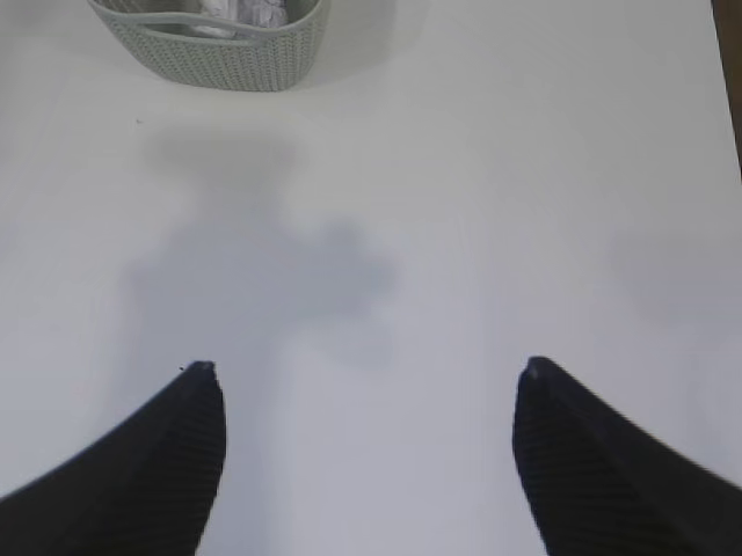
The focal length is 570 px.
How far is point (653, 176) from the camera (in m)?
0.433
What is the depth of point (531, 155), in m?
0.431
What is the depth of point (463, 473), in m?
0.367
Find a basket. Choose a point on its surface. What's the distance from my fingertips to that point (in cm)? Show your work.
Where the fingertips would meet: pixel (367, 374), depth ≈ 12.1 cm
Basket: pixel (267, 60), depth ≈ 37.2 cm
Forward = object depth − fingertip depth = 37.2 − 12.1 = 25.1 cm
Right of the fingertips ≈ -6.8 cm
Down from the fingertips ≈ -15.3 cm
Total distance = √(forward² + right² + down²) = √(25.1² + (-6.8)² + (-15.3)²) = 30.2 cm
